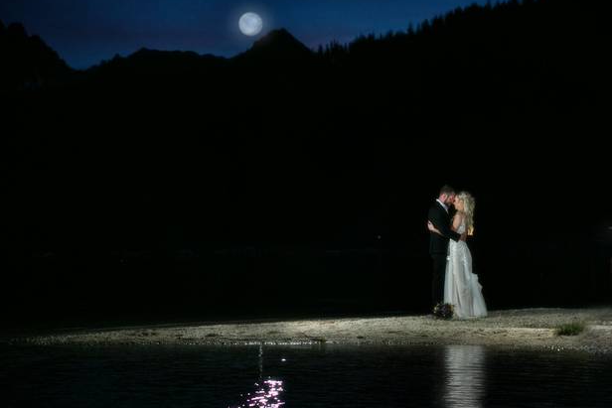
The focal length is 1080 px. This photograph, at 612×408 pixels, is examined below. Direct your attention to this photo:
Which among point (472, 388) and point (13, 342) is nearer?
point (472, 388)

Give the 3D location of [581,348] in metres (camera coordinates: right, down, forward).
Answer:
(5.07, 2.67, 19.87)

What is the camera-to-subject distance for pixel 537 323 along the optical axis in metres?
24.1

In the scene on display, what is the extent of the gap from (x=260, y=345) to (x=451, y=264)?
6.33 meters

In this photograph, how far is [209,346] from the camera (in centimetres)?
2101

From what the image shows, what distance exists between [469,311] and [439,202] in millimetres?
2801

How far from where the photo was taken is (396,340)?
856 inches

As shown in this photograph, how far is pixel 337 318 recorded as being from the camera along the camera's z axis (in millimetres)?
31043

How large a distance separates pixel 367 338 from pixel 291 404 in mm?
8348

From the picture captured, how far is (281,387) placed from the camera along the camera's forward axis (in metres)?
15.5

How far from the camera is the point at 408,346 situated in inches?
816

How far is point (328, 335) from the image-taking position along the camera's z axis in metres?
22.9

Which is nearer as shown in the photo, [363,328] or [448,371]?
[448,371]

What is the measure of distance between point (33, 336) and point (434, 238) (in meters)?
9.57

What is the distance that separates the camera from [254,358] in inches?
748

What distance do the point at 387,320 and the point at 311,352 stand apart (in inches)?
238

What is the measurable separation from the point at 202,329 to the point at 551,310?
9.10m

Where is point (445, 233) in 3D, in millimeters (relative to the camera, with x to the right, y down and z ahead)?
(3286, 703, 25454)

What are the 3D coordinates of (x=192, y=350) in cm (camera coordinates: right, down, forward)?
(-214, 276, 2032)

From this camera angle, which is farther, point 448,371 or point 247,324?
point 247,324

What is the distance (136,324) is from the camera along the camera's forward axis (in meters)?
29.8
